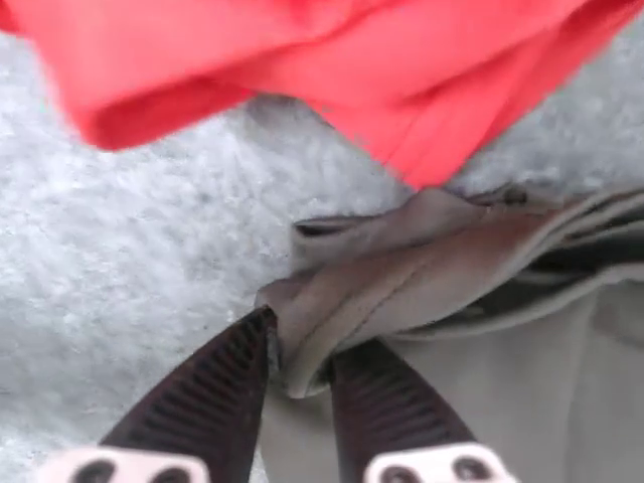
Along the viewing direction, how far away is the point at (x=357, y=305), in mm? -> Approximately 105 mm.
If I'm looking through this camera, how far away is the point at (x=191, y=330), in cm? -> 14.8 cm from the camera.
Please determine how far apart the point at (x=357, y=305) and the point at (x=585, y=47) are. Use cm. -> I'd say 8.1 cm.
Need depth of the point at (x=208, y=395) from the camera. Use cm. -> 9.2 cm, roughly.
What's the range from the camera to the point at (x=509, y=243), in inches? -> Somewhere near 3.8 in.
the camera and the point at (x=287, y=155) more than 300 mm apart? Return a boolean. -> False
